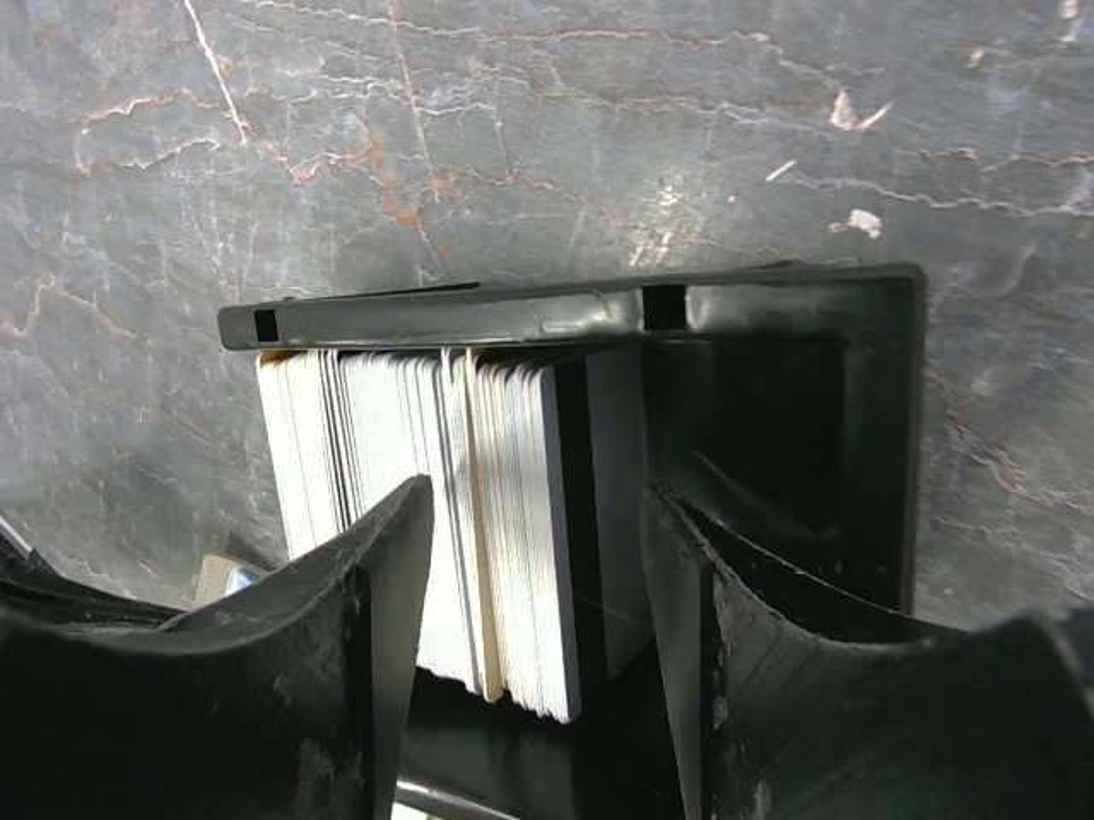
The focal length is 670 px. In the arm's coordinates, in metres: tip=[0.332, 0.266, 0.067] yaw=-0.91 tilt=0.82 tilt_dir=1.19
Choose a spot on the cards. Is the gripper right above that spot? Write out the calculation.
Cards: pixel (498, 445)
Where the gripper would land: (534, 491)
Offset right in the image ≈ -0.008 m
Offset up in the image ≈ 0.010 m
Image right, in the arm's axes = (cos(yaw), sin(yaw)) = (cos(-0.91), sin(-0.91)) = (0.614, -0.790)
Image up, in the arm's axes = (-sin(yaw), cos(yaw)) = (0.790, 0.614)
Move = offset right * image right + offset up * image up = -0.008 * (0.614, -0.790) + 0.010 * (0.790, 0.614) = (0.003, 0.012) m
New position = tip + move = (0.332, 0.266) + (0.003, 0.012) = (0.335, 0.278) m
Distance to move = sqrt(0.003^2 + 0.012^2) = 0.012 m
Lined up (within 0.02 m)? 0.012 < 0.02, so yes
